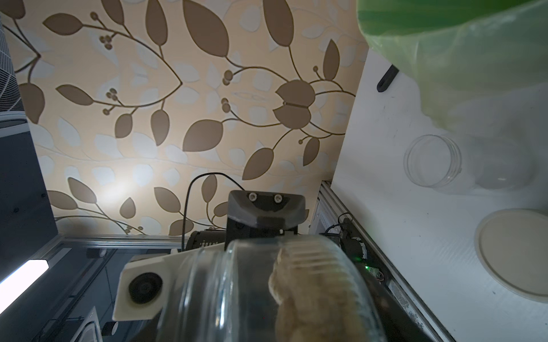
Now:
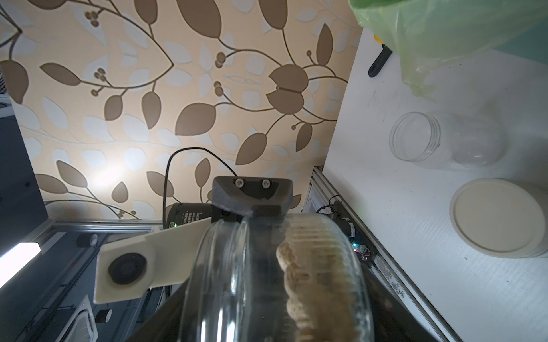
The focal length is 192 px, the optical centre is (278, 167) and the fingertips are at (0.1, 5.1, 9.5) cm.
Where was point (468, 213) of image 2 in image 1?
[496, 247]
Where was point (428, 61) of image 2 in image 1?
[451, 94]
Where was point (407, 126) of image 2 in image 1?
[422, 148]
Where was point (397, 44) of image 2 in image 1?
[416, 74]
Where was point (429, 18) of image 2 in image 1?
[454, 51]
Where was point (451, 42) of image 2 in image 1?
[479, 75]
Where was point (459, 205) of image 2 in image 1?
[485, 237]
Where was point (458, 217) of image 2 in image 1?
[484, 250]
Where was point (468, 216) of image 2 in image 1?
[496, 250]
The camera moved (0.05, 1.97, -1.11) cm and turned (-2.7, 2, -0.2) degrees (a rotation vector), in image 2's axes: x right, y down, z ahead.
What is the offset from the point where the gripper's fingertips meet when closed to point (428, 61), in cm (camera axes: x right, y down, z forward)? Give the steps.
Same point in image 1: (451, 94)
Lens distortion: small, but non-square pixels can throw off triangulation
Depth by eye: about 13.3 cm
Right of the camera: about 10.4 cm
Down from the camera: about -6.9 cm
From the fingertips = (right, down, depth) - fingertips = (10.4, -6.9, 13.3) - (0.1, 5.1, 9.5) = (10.3, -12.0, 3.8) cm
Between the fingers? no
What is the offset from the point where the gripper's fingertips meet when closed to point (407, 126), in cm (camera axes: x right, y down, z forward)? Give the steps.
Same point in image 1: (422, 148)
Lens distortion: small, but non-square pixels can throw off triangulation
Depth by eye: about 25.7 cm
Right of the camera: about 17.3 cm
Down from the camera: about -5.2 cm
From the fingertips = (right, down, depth) - fingertips = (17.3, -5.2, 25.7) - (0.1, 5.1, 9.5) = (17.2, -10.3, 16.2) cm
Between the fingers? no
